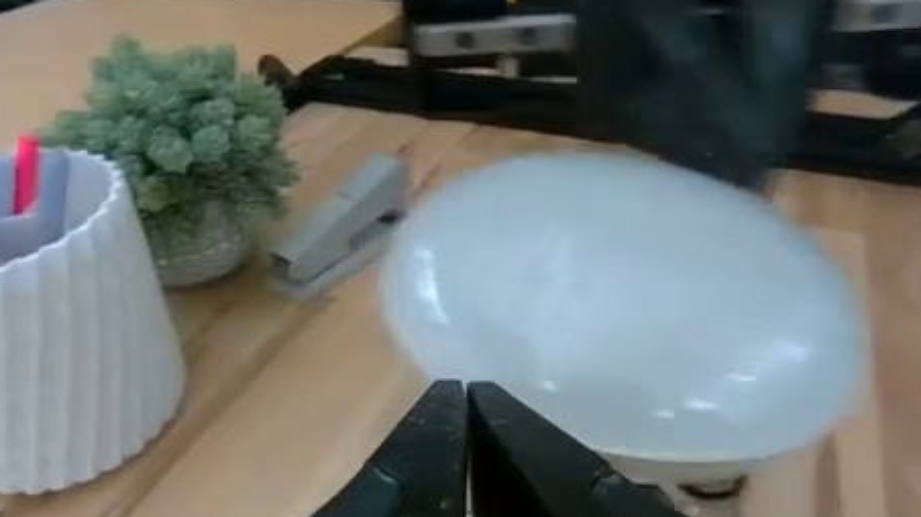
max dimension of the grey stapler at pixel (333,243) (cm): 12
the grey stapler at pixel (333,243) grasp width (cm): 5
